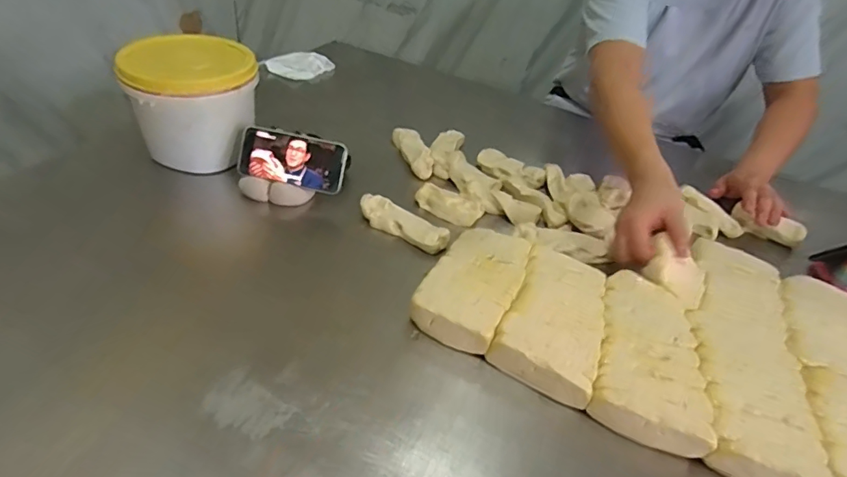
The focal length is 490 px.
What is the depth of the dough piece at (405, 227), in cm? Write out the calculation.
Edges: (359, 202), (447, 246)
Physical span parallel to the image plane ≈ 14.0 cm
Apparent span = √((447 − 359)² + (246 − 202)²) = 98 px
Distance from the camera = focal length × physical span ÷ apparent span = 490 × 14.0 ÷ 98 = 70.0 cm
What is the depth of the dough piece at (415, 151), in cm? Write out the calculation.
Edges: (396, 128), (429, 178)
Physical span parallel to the image plane ≈ 10.7 cm
Apparent span = √((429 − 396)² + (178 − 128)²) = 60 px
Distance from the camera = focal length × physical span ÷ apparent span = 490 × 10.7 ÷ 60 = 87.4 cm
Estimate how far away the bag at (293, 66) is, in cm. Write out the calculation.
Edges: (260, 64), (334, 64)
Physical span parallel to the image plane ≈ 16.6 cm
Apparent span = 334 − 260 = 74 px
Distance from the camera = focal length × physical span ÷ apparent span = 490 × 16.6 ÷ 74 = 109.9 cm
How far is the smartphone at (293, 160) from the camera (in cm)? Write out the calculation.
Edges: (240, 148), (346, 170)
Physical span parallel to the image plane ≈ 15.9 cm
Apparent span = √((346 − 240)² + (170 − 148)²) = 108 px
Distance from the camera = focal length × physical span ÷ apparent span = 490 × 15.9 ÷ 108 = 72.1 cm
